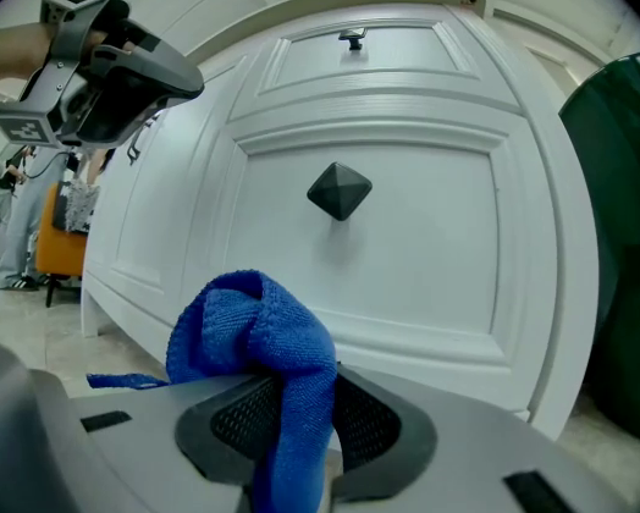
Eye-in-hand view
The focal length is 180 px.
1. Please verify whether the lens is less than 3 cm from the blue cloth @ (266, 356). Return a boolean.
False
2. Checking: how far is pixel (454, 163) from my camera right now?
10.4 cm
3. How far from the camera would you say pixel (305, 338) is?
7.8 cm
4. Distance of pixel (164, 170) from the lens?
20.4 cm
